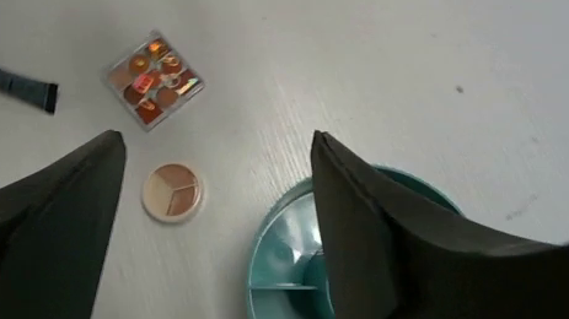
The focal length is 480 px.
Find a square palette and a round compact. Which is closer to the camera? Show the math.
Square palette: at (151, 80), depth ≈ 42.5 cm
Round compact: at (172, 187), depth ≈ 38.3 cm
Depths: 38.3 < 42.5
Answer: round compact
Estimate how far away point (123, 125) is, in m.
0.416
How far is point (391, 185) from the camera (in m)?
0.102
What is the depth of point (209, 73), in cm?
43.4
